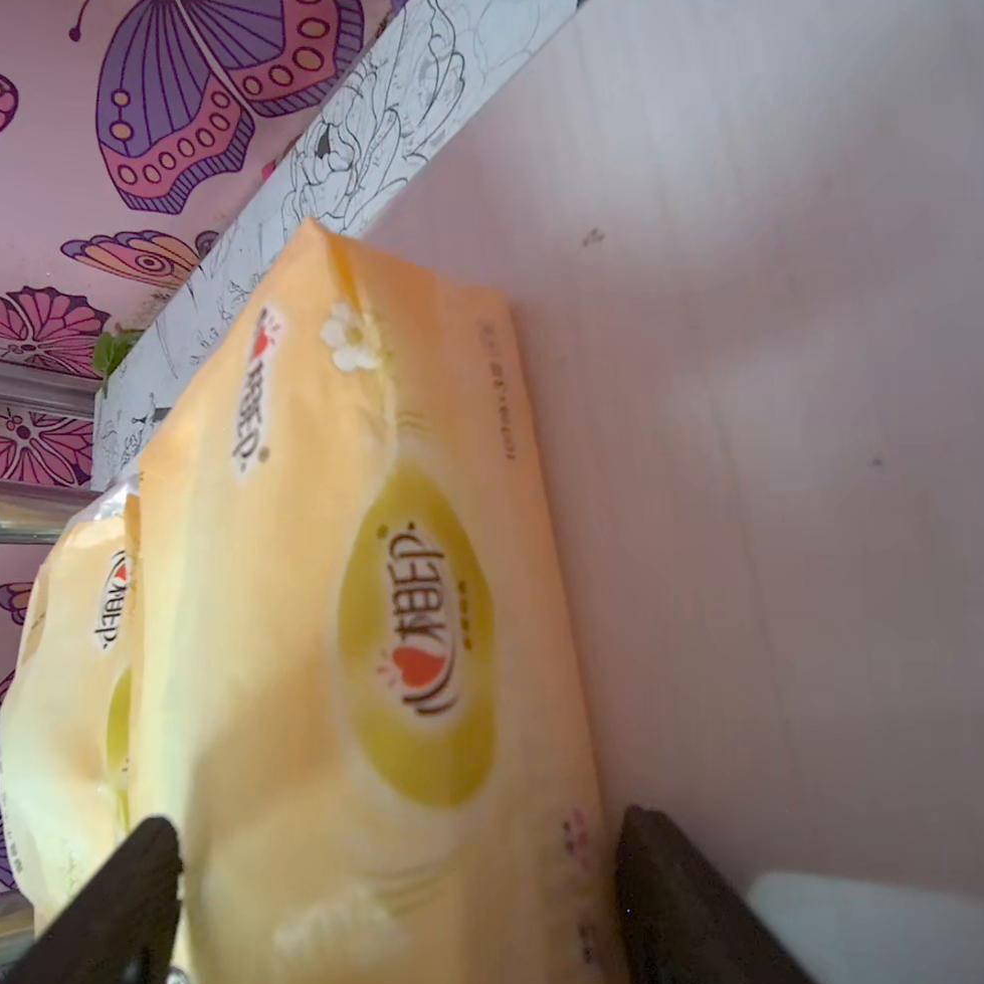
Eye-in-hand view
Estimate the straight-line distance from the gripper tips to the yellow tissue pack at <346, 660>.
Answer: Approximately 1.2 inches.
